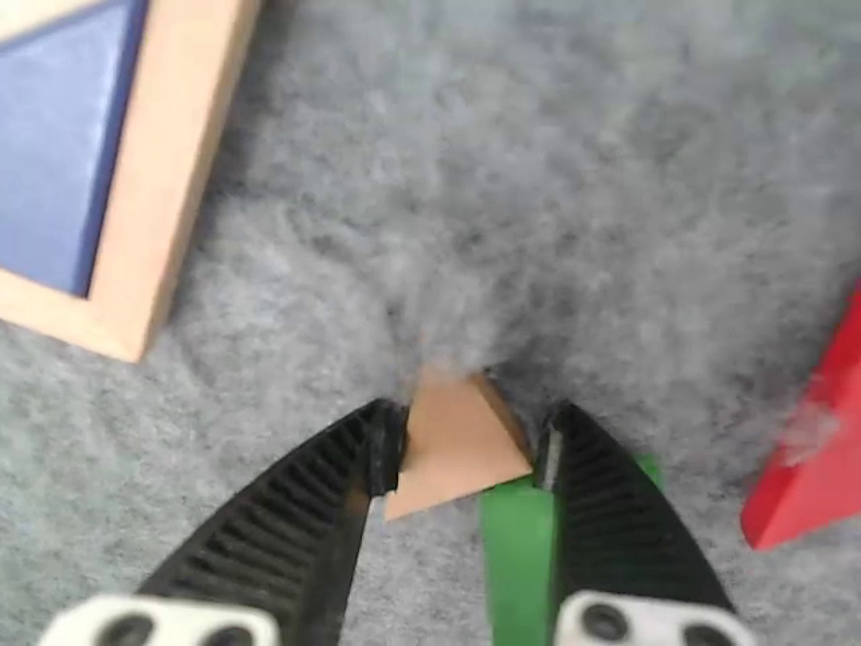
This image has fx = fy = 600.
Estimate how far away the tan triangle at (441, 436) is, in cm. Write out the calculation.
True size ~ 2.5 cm
Edge pixels: (421, 375), (461, 497)
Size in the image = sqrt((461 - 421)**2 + (497 - 375)**2) = 128 px
Distance from the camera = focal length * true size / size in the image = 600 * 2.5 / 128 = 11.7 cm
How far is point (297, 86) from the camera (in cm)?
8.9
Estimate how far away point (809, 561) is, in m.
0.138
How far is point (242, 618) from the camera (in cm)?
7.2
